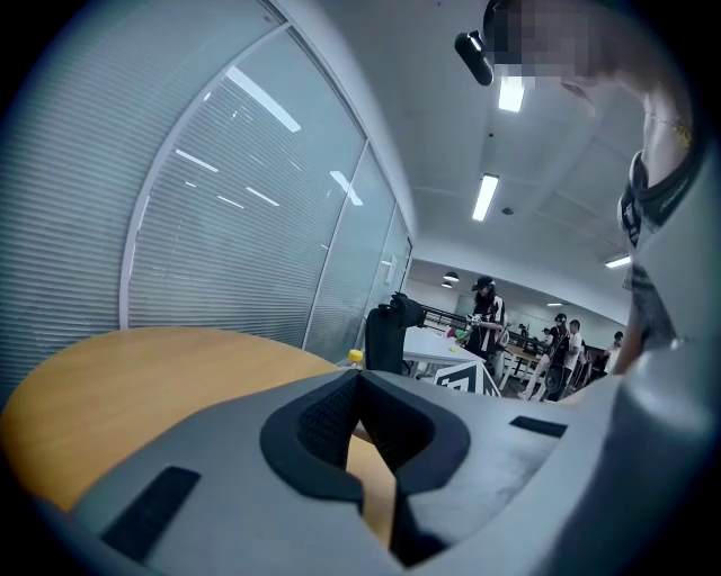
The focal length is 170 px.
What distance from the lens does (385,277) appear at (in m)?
2.659

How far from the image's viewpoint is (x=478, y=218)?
2550 millimetres

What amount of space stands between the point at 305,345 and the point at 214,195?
117.6 cm

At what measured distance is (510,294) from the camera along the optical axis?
4072 millimetres

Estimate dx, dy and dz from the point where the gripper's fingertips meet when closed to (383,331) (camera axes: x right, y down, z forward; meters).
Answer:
(0.106, 0.155, 0.705)

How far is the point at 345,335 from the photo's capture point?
1904 millimetres

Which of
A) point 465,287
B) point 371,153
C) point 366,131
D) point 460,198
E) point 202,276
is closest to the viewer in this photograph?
point 202,276

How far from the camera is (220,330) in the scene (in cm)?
61.5

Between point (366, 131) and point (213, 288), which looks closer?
point (213, 288)

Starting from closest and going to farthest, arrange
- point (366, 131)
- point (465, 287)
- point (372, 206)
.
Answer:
point (366, 131), point (372, 206), point (465, 287)

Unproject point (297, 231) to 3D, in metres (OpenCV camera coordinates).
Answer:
(-0.376, -0.351, 0.969)

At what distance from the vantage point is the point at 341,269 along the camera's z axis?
1501 millimetres

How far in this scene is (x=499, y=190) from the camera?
2.387 metres

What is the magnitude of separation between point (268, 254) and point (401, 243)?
8.443 ft

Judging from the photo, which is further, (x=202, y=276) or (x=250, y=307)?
(x=250, y=307)

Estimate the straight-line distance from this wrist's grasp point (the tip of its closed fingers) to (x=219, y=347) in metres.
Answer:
0.673

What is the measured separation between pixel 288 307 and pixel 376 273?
1.441m

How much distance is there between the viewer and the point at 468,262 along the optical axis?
3579 mm

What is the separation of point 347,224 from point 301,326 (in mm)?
913

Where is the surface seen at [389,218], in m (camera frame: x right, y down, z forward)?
(0.390, -0.946, 2.177)

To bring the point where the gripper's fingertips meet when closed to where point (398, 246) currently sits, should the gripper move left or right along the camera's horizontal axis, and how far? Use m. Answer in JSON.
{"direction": "right", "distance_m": 0.644}

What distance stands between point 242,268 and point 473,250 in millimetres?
4411

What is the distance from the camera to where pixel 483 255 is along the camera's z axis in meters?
3.492

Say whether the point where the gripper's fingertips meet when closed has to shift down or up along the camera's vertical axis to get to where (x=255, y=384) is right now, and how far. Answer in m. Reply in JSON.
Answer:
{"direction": "down", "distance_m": 0.222}

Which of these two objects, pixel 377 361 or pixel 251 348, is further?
pixel 377 361

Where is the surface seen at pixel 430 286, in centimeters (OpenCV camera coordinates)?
(218.4, -8.2, 504.0)

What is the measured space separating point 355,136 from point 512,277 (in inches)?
169.86
